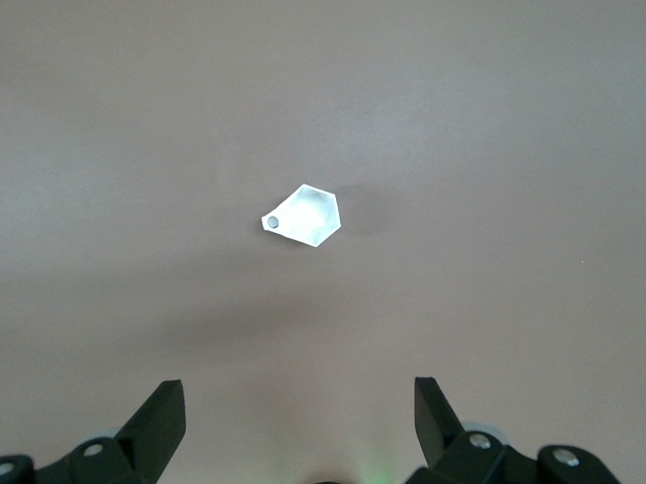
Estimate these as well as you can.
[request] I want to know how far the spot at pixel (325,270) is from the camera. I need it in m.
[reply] I'd say 0.648 m.
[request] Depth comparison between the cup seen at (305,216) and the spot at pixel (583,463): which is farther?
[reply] Farther: the cup seen at (305,216)
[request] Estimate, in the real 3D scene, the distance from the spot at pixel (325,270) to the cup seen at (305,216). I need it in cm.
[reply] Best guess: 9.9 cm.
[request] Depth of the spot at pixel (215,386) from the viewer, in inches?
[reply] Roughly 26.9 in.
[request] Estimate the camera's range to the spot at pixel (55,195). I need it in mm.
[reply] Somewhere near 634 mm.
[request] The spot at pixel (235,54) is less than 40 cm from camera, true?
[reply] No.
